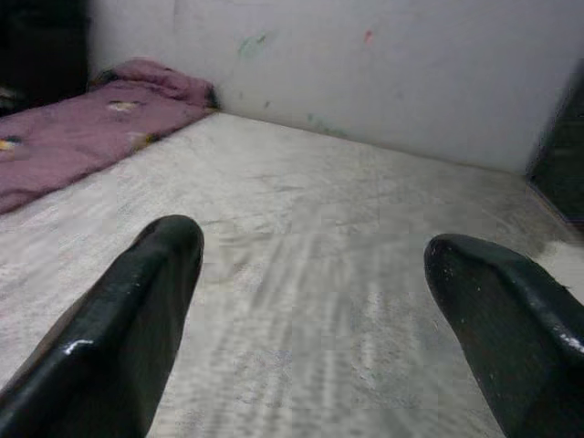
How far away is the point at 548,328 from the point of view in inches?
2.37

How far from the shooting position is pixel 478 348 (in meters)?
0.08

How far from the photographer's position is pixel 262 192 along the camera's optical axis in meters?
0.98

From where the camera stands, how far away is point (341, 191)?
106.7cm

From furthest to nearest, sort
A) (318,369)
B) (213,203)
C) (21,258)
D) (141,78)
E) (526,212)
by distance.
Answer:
(141,78), (526,212), (213,203), (21,258), (318,369)

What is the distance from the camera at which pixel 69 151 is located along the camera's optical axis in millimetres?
971

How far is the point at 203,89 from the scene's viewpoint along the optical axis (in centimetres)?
142.5

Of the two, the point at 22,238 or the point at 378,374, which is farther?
the point at 22,238

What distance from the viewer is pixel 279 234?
82.0cm

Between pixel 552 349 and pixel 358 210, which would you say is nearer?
pixel 552 349

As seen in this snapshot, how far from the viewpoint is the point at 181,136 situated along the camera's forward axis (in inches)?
48.86

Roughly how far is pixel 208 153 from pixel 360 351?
0.80 metres

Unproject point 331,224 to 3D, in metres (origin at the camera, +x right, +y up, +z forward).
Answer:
(0.093, -0.014, 0.891)

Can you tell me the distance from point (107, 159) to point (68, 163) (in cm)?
9.6

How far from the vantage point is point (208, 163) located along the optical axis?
3.566 ft

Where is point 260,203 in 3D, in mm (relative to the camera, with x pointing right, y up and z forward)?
(-81, 38, 927)

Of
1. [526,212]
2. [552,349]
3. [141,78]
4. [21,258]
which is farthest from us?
[141,78]

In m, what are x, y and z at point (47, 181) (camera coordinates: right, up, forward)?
(-0.555, 0.086, 0.836)

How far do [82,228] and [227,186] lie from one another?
361 millimetres

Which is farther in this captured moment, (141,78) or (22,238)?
(141,78)

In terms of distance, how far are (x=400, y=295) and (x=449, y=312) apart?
64.7cm

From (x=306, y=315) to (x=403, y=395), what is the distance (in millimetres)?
190

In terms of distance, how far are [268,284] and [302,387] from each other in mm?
212
